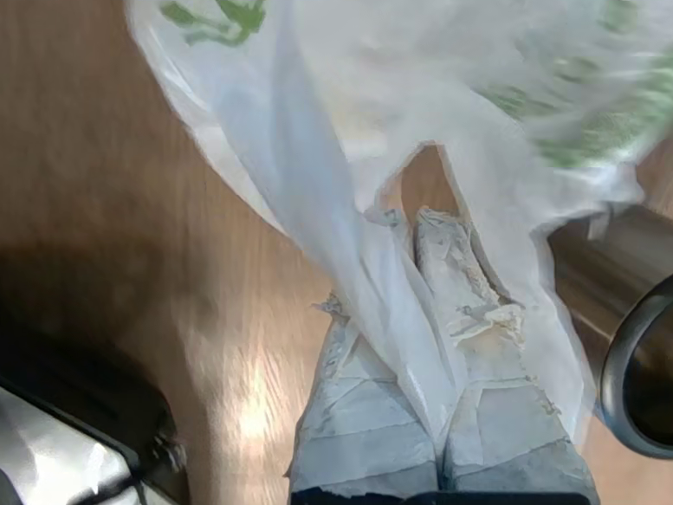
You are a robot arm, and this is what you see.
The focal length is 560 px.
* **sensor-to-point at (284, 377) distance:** 76.0 cm.
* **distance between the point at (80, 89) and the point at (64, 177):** 9.8 cm.
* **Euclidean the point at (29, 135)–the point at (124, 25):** 15.8 cm.
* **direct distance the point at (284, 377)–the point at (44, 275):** 32.0 cm.
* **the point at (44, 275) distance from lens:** 66.7 cm.
